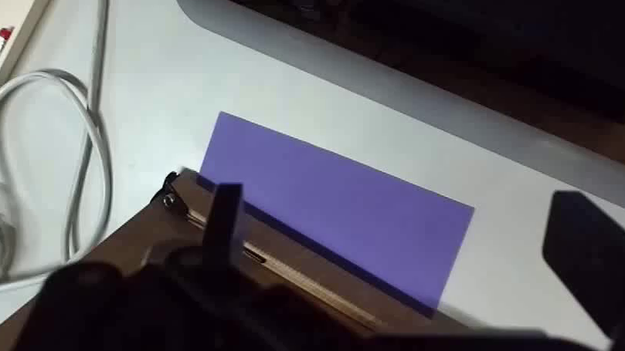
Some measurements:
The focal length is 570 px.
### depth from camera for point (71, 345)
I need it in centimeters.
8.9

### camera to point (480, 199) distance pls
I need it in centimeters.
51.2

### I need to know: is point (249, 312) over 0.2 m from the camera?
no

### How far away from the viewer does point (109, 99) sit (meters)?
0.560

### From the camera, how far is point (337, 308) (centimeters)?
50.4

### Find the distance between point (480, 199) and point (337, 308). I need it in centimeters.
16.0

